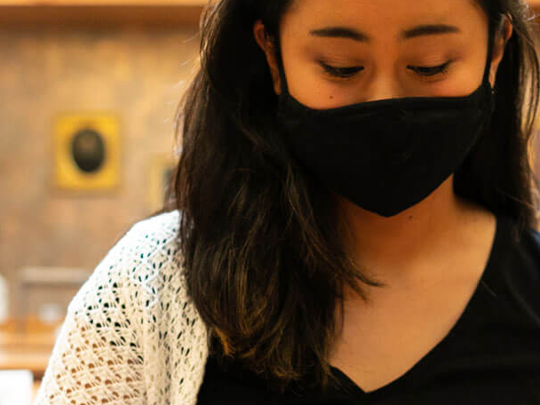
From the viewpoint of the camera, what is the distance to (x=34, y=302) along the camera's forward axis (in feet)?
28.9

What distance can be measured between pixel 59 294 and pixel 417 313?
7961 mm

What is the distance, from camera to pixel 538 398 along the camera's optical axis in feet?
3.60

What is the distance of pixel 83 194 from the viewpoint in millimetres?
8807

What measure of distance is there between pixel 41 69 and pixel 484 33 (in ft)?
26.9

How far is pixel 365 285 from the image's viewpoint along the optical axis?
1.15m

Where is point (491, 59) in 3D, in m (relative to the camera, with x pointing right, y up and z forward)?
(0.25, 0.16, 1.11)

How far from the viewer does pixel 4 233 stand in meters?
8.79

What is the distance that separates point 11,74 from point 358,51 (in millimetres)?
8278

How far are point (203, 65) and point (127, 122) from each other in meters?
7.73

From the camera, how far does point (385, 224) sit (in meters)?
1.20

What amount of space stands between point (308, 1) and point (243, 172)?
23 centimetres

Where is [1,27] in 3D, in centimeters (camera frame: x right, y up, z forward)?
(-228, 148, 882)

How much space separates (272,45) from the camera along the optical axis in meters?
1.09

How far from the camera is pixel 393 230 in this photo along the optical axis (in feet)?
3.92

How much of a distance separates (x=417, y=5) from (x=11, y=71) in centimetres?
831

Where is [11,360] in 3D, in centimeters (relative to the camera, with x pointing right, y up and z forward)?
(-114, -71, 444)

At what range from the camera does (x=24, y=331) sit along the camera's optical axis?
264 inches
